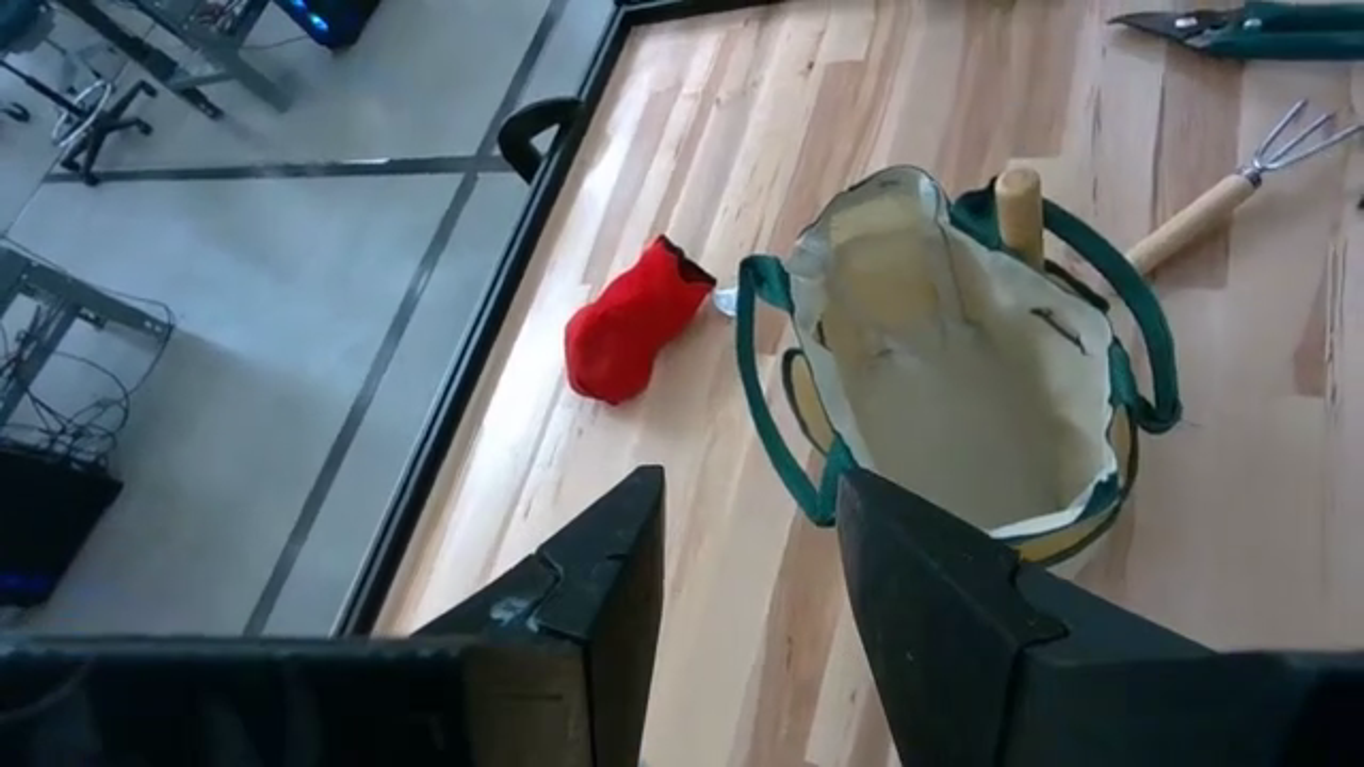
[INFO] the red glove max extent (millimeters): 130
[INFO] the red glove width estimate (millimeters): 61
[INFO] the red glove camera range (millimeters): 511
[INFO] the wooden tool handle located at (1220, 201) z-depth (millimeters): 404
